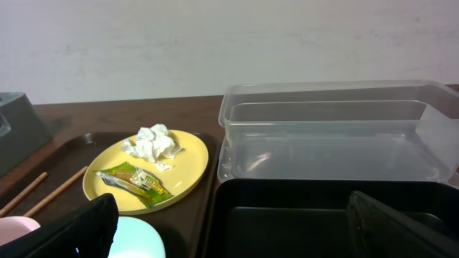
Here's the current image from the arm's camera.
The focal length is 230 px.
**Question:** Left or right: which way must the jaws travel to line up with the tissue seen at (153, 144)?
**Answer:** left

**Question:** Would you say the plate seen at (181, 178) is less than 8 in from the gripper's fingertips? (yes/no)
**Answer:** no

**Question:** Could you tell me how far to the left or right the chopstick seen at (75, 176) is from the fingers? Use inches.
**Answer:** 9.4 left

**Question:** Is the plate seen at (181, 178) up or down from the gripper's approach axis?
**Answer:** down

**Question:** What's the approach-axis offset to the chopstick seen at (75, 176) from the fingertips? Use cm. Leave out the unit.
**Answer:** 22.3

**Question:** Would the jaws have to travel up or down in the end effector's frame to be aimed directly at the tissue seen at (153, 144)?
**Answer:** down

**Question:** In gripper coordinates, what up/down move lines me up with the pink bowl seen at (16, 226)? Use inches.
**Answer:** 5.0 down

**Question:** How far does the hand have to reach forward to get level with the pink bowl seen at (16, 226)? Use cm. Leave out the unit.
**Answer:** 10.7

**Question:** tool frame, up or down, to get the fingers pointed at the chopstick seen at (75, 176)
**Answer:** down

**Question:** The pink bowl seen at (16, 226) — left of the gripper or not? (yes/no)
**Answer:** yes

